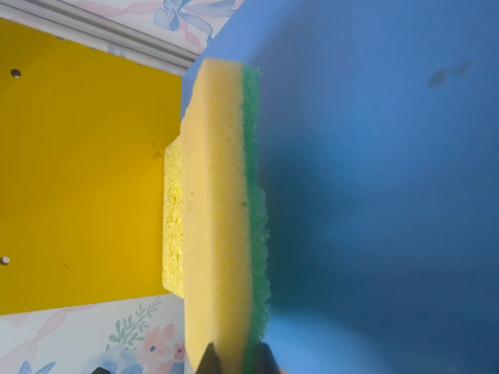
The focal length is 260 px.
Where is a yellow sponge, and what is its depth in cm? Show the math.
Pixel: (172, 160)
Edge pixels: (170, 144), (173, 293)
Size in the image = √((173 - 170)² + (293 - 144)²) = 149 px
True size ≈ 12.2 cm
Distance = focal length · true size / size in the image = 260 · 12.2 / 149 = 21.3 cm
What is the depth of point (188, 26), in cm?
51.8
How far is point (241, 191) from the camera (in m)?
0.09
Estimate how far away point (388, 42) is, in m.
0.09
